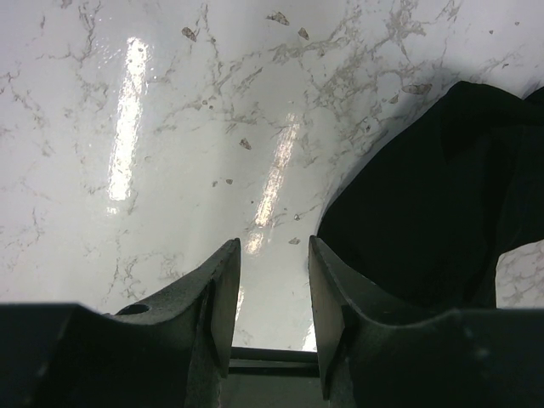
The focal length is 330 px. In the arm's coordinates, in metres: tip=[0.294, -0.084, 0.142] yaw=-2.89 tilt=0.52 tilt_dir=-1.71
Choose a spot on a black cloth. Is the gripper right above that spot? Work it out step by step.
Black cloth: pixel (448, 197)
Where the gripper would land: (240, 164)
Offset right in the image ≈ 0.155 m
Offset up in the image ≈ -0.020 m
Image right, in the arm's axes = (cos(yaw), sin(yaw)) = (cos(-2.89), sin(-2.89)) = (-0.969, -0.249)
Image up, in the arm's axes = (-sin(yaw), cos(yaw)) = (0.249, -0.969)
Move = offset right × image right + offset up × image up = 0.155 × (-0.969, -0.249) + (-0.020) × (0.249, -0.969) = (-0.155, -0.019) m
Target = tip + move = (0.294, -0.084) + (-0.155, -0.019) = (0.139, -0.103) m
Length of the move = √((-0.155)² + (-0.019)²) = 0.156 m
Lined up (within 0.02 m)? 0.156 ≥ 0.02, so no
